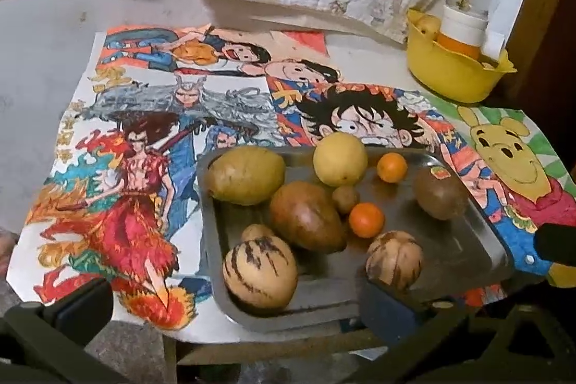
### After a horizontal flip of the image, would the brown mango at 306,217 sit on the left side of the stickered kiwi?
no

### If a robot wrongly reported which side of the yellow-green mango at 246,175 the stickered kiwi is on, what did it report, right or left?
left

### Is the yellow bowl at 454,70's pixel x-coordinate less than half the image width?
no

